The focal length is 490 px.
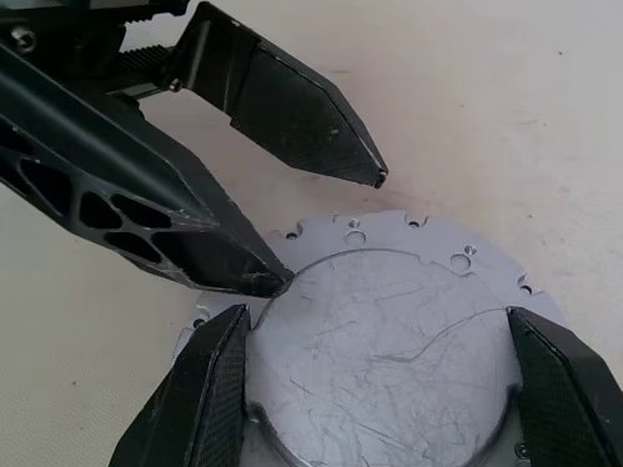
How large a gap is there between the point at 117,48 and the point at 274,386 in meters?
0.089

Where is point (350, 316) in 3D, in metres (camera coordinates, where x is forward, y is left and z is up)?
(0.101, -0.008, -0.017)

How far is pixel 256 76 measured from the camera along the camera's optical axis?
13.8cm

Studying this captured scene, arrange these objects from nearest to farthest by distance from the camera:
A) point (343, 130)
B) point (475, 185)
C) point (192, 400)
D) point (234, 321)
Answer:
point (192, 400), point (234, 321), point (343, 130), point (475, 185)

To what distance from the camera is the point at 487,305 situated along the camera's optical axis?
10.2cm

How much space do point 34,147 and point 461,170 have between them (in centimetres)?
13.4

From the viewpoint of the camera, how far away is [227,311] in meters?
0.100

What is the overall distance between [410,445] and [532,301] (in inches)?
1.71

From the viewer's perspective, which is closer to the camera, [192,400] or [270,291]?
[192,400]

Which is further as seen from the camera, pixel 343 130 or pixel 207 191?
pixel 343 130

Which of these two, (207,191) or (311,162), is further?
(311,162)

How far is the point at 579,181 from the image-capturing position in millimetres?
169

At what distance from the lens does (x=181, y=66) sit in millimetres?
140

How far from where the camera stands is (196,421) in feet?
0.227

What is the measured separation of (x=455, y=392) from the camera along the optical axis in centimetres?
9.0

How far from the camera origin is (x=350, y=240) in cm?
11.6

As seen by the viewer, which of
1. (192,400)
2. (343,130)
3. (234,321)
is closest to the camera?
(192,400)

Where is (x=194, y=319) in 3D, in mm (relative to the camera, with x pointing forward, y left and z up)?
(105, 25, -18)

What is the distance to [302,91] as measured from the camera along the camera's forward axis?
0.437 feet

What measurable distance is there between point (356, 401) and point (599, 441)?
0.040 m

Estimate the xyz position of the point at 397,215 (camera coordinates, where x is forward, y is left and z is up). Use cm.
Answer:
(12.0, -2.1, 0.4)
